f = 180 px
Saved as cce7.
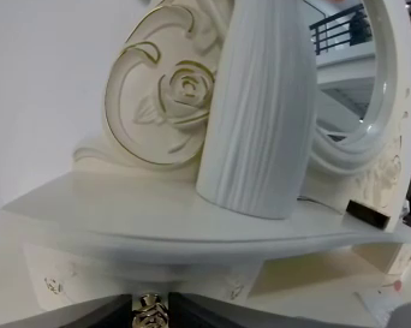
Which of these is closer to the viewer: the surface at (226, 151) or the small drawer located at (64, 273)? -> The small drawer located at (64, 273)
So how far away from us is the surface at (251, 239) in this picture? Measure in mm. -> Approx. 94 mm
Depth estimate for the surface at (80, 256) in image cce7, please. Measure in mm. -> Approx. 72 mm
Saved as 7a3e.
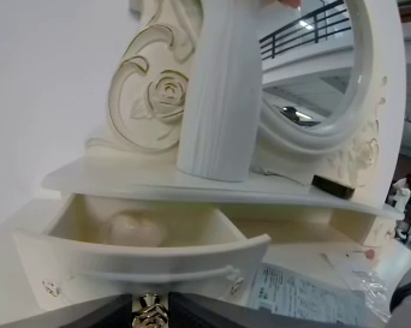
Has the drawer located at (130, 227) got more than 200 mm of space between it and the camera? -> No
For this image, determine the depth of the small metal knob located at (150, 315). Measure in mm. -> Approx. 78 mm
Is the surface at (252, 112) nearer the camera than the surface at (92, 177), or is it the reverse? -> The surface at (92, 177)
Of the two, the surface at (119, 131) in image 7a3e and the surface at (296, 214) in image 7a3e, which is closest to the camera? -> The surface at (119, 131) in image 7a3e
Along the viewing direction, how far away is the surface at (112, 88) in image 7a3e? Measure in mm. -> Approx. 225 mm
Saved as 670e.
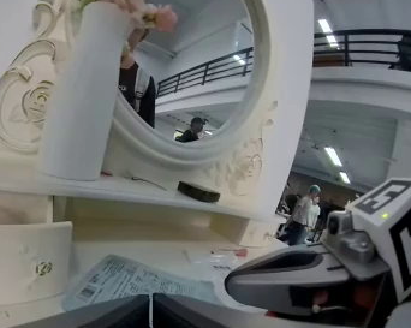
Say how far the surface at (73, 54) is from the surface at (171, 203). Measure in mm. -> Approx. 244 mm
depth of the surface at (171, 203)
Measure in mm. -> Approx. 267 mm
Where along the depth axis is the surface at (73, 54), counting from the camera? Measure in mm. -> Approx. 179 mm
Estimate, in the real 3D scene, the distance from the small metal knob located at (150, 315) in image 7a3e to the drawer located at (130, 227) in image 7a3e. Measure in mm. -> Approx. 77 mm
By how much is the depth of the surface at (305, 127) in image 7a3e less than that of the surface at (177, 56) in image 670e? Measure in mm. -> 5088 mm
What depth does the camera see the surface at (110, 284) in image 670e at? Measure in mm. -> Approx. 140 mm
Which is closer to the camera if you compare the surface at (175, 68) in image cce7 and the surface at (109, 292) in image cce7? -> The surface at (109, 292) in image cce7
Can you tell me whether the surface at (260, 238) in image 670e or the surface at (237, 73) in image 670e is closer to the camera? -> The surface at (260, 238) in image 670e
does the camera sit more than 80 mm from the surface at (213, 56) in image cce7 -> Yes
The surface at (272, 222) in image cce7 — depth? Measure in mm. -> Approx. 131 mm
